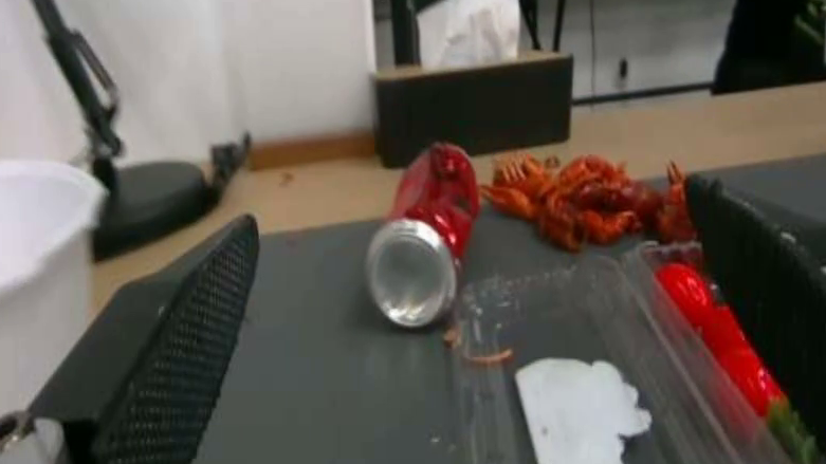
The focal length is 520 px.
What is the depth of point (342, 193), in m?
0.541
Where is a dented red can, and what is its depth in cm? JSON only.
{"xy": [427, 232], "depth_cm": 31.0}
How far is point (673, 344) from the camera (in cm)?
25.5
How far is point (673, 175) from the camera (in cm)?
41.0
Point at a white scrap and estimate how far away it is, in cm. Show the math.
Location: (583, 439)
Edges: (535, 457), (649, 427)
Apparent size = sqrt((649 - 535)^2 + (457 - 427)^2) = 118 px
Real size ≈ 5.3 cm
Distance from the camera = focal length * real size / apparent size = 520 * 5.3 / 118 = 23.4 cm
